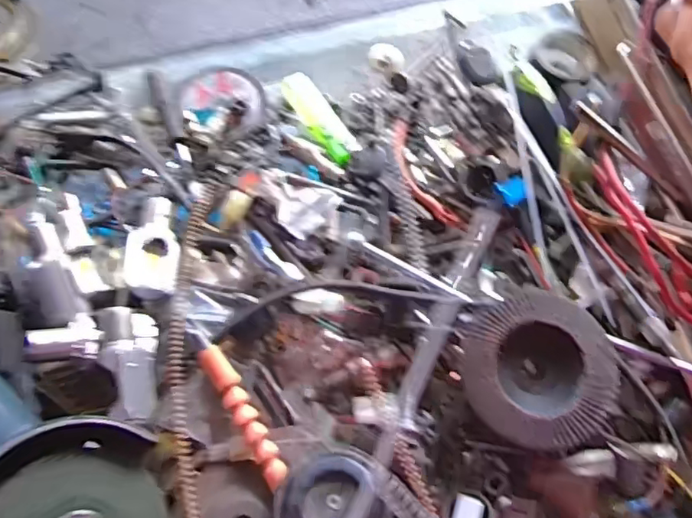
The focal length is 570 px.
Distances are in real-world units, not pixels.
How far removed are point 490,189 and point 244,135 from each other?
20.0cm

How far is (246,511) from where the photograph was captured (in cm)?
35.7

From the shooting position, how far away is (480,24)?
51.1cm

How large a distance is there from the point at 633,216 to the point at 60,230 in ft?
1.286

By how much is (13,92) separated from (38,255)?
7.52 inches

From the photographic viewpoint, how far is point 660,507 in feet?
1.183

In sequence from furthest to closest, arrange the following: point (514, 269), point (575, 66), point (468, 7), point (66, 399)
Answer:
point (468, 7) > point (575, 66) > point (514, 269) > point (66, 399)

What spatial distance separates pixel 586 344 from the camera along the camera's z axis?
0.368 m

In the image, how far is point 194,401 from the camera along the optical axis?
37.6cm

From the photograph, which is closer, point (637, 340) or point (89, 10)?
point (637, 340)

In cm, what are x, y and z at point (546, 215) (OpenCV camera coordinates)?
(15.0, -3.3, 42.8)

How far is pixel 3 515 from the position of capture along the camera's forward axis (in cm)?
27.8

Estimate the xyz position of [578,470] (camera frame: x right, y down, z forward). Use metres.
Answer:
(0.145, 0.131, 0.357)

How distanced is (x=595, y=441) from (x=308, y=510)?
0.605 ft

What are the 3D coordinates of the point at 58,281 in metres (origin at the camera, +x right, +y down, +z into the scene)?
(-0.184, 0.015, 0.373)

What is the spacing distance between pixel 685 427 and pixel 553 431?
0.332 ft

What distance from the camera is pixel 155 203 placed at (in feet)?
1.359

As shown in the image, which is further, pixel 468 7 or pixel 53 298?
pixel 468 7

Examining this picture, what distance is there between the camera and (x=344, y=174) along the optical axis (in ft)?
1.459

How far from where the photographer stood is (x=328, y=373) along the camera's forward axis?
15.51 inches

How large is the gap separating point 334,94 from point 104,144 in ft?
0.613

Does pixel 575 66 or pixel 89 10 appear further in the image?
pixel 89 10

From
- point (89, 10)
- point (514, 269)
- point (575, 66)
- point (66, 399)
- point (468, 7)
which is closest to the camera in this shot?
point (66, 399)
